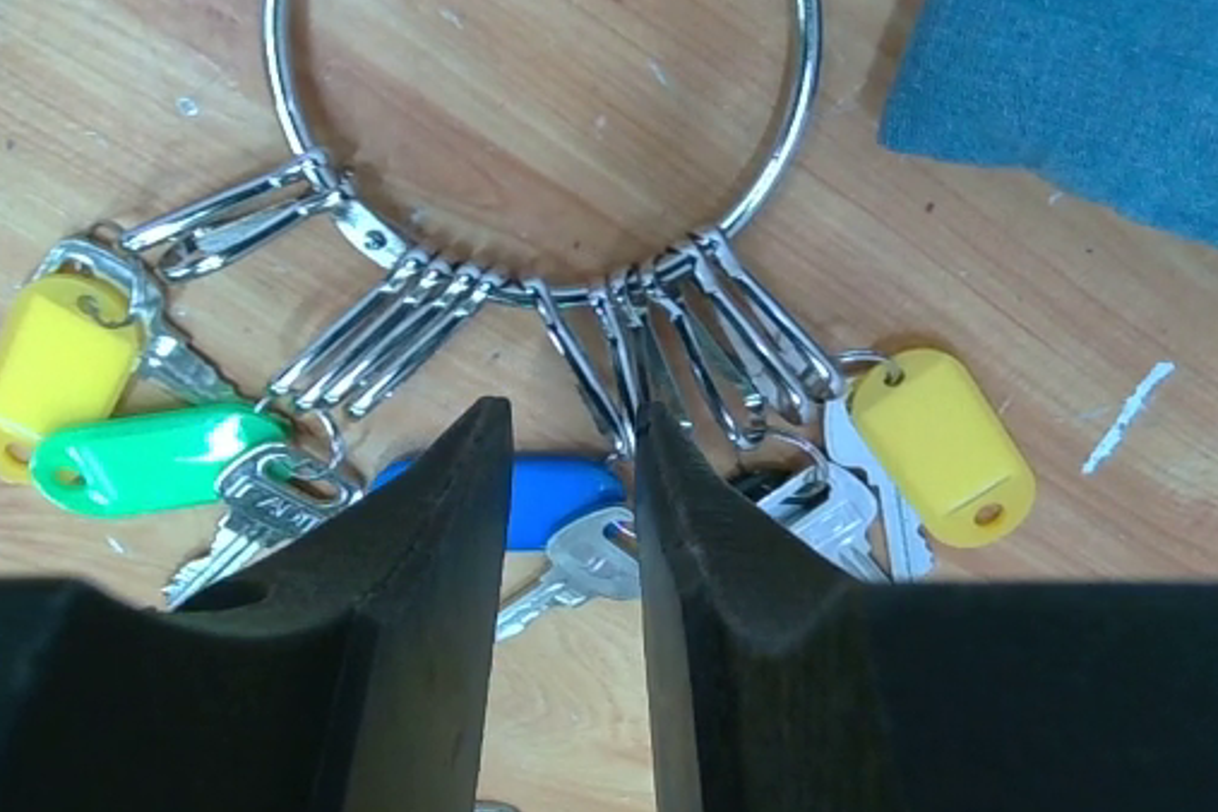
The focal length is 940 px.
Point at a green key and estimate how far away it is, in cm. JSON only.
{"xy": [140, 464], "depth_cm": 17.0}
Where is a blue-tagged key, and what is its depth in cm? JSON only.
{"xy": [556, 488], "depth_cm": 17.5}
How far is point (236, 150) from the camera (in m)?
0.15
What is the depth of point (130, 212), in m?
0.15
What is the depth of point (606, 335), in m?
0.16
